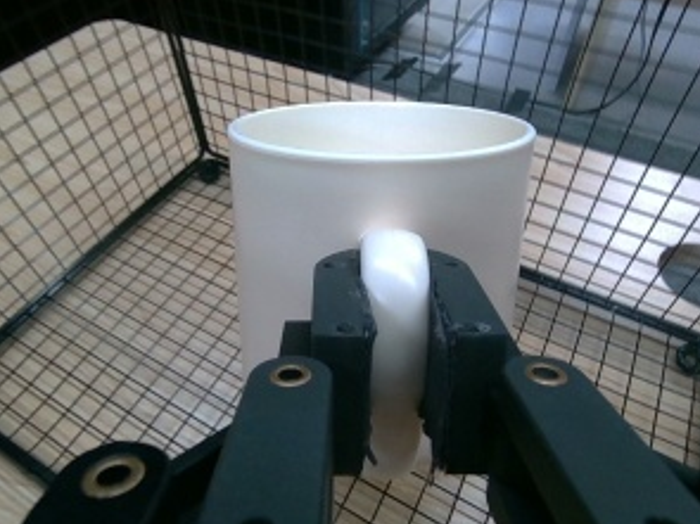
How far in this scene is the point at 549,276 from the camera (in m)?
0.275

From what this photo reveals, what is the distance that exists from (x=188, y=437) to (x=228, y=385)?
2.9cm

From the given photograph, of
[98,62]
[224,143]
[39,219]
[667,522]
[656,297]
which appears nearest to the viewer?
[667,522]

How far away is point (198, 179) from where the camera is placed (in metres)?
0.342

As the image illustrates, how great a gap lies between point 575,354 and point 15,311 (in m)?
0.292

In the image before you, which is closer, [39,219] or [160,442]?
[160,442]

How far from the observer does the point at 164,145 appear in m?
0.370

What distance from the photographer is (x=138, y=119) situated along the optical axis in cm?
39.4

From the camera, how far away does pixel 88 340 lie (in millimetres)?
261

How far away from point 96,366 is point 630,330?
0.266 meters

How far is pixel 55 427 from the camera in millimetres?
231

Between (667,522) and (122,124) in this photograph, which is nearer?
(667,522)

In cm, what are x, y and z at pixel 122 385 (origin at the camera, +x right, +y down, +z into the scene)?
(-10.9, 5.9, 24.5)

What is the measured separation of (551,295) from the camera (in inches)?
10.75

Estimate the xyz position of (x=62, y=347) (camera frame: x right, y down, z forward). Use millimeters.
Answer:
(-145, 43, 259)

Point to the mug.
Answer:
[380,228]

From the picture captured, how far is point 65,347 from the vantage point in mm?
259

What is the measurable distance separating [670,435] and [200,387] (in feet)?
0.692
